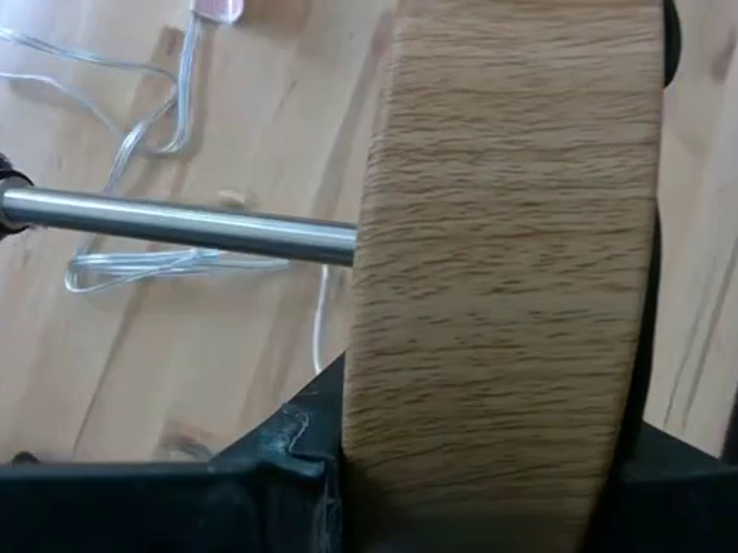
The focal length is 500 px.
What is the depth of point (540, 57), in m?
0.068
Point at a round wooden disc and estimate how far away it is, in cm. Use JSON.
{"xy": [506, 263], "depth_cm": 6.5}
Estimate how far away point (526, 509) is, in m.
0.066
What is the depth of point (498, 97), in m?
0.067
